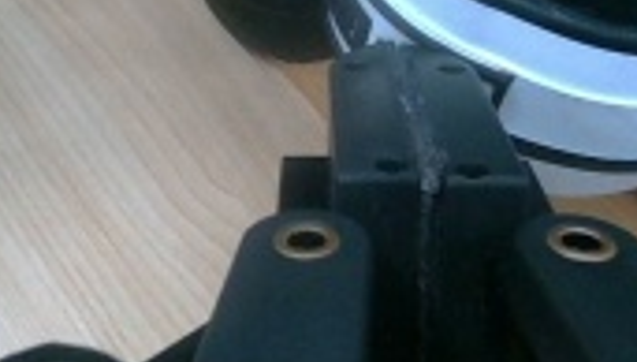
The spot at 303,139 is at a depth of 35.9 cm.
Relative to the camera, the spot at 54,121 sits at a depth of 35.6 cm.
From the lens, the spot at 281,91 is about 37.0 cm away.
The spot at 314,248 appears at a camera distance of 7.5 cm.
In this image, the depth of the spot at 124,91 is roughly 36.4 cm.
The depth of the spot at 169,292 is 32.4 cm.
The estimated depth of the spot at 530,311 from the camera is 7.1 cm.
